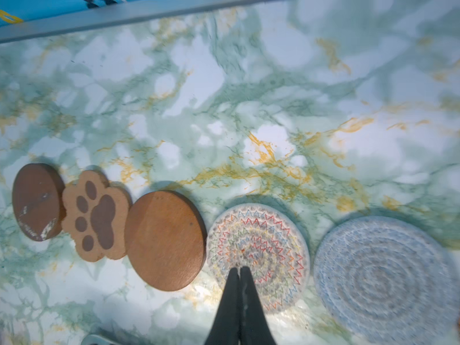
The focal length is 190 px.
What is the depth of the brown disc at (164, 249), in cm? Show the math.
Actual span ≈ 11.0 cm
Opposite edges: (163, 290), (167, 191)
Span in pixels = sqrt((167 - 163)^2 + (290 - 191)^2) = 99 px
Depth = focal length * actual span / span in pixels = 190 * 11.0 / 99 = 21.1 cm
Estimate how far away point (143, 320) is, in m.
0.247
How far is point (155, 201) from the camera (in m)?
0.223
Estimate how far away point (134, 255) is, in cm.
23.6
